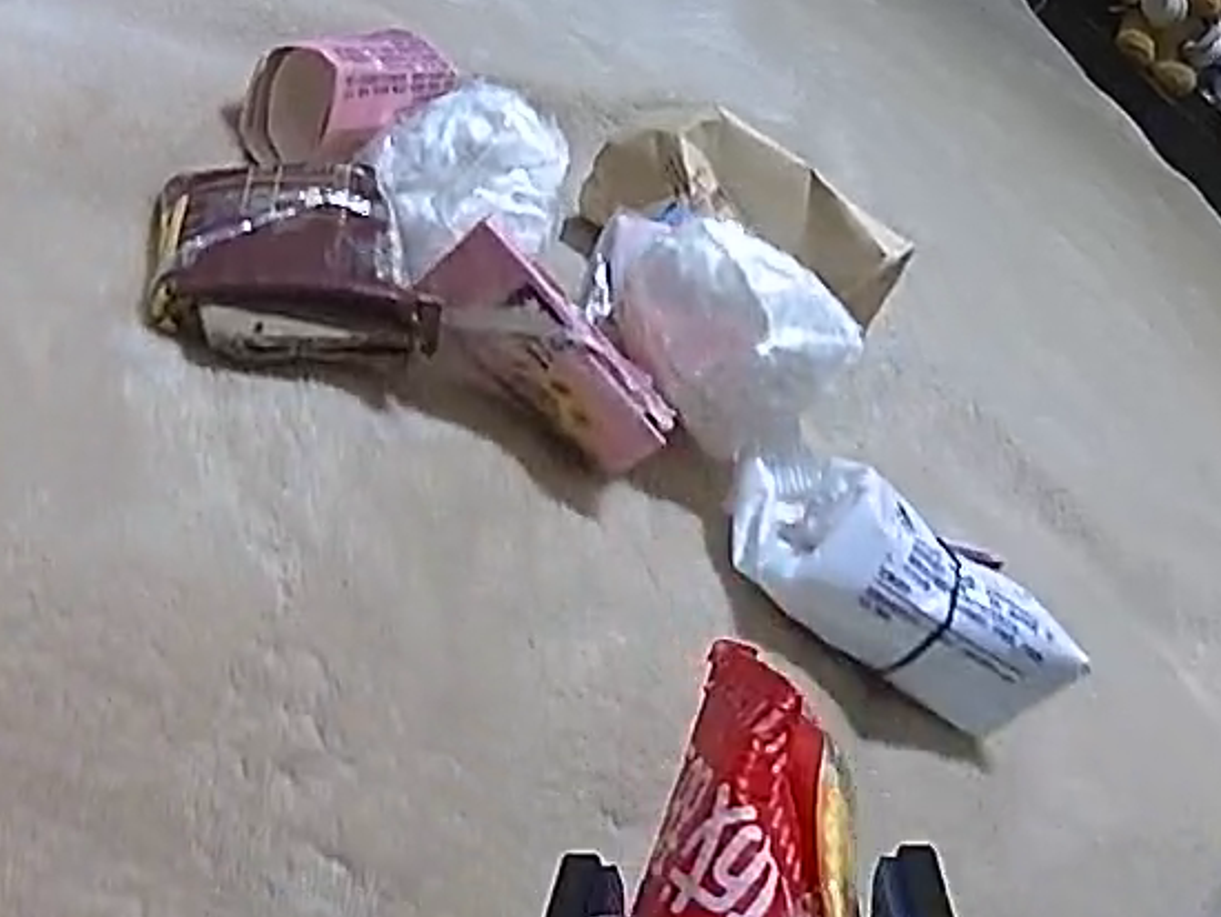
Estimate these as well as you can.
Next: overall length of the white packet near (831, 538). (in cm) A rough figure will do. 9
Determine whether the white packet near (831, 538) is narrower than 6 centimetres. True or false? True.
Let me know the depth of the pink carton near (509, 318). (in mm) 279
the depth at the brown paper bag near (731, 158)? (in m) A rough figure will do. 0.39
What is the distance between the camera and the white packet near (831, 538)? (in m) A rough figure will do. 0.28
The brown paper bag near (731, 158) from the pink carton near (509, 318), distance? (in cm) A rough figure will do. 13
